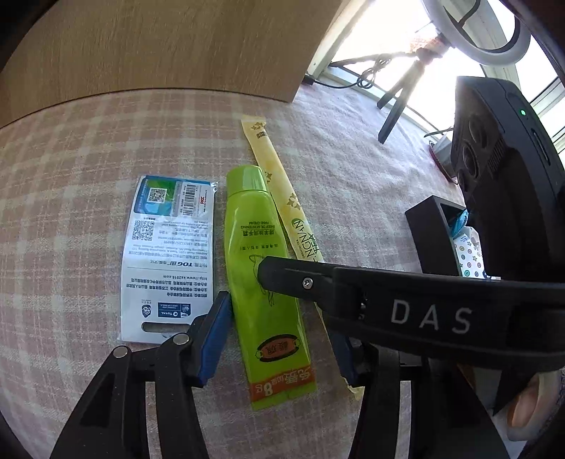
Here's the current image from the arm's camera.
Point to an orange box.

I can't find the orange box in this picture.

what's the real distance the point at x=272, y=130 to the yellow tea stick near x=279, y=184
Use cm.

7.3 cm

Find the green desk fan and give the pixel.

I can't see the green desk fan here.

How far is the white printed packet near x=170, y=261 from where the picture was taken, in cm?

11.2 cm

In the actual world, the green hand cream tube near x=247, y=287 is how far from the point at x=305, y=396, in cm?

8.7 cm

